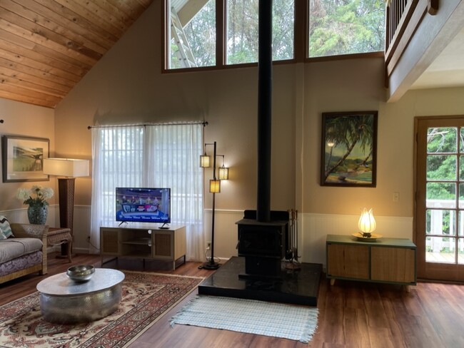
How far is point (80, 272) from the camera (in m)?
3.164
